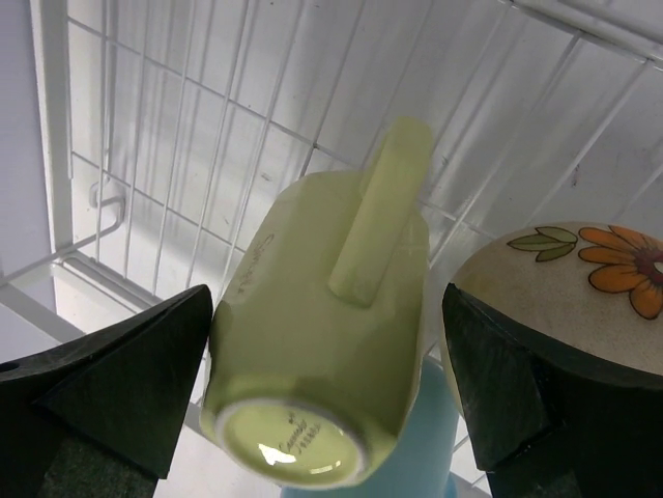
Query: Sighting down the gripper, is the cream flowered bowl at x=565, y=274 within 1 in of that line?
[a] No [b] Yes
Result: [a]
Query: How far are the gripper fingertips from the light blue mug at x=430, y=437?
[a] 1.9 in [b] 4.1 in
Result: [b]
Query: How far from the tips of my gripper is the glossy pale yellow-green ceramic mug at x=332, y=312?
[a] 1.3 in [b] 0.7 in [c] 4.7 in [d] 2.5 in
Result: [a]
